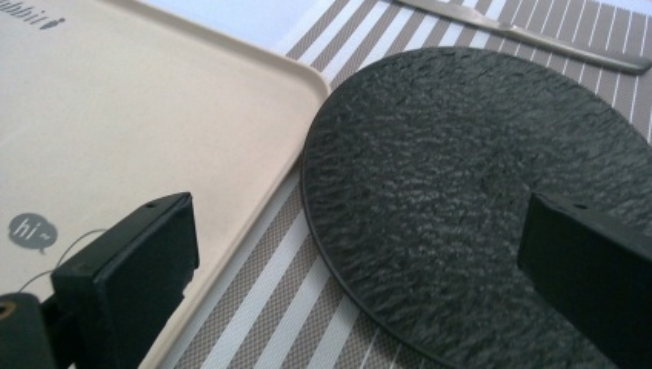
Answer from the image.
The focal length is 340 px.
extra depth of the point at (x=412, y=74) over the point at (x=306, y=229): 3 cm
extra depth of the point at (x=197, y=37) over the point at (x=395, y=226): 9 cm
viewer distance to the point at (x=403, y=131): 21 cm
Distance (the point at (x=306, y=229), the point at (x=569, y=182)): 16 cm
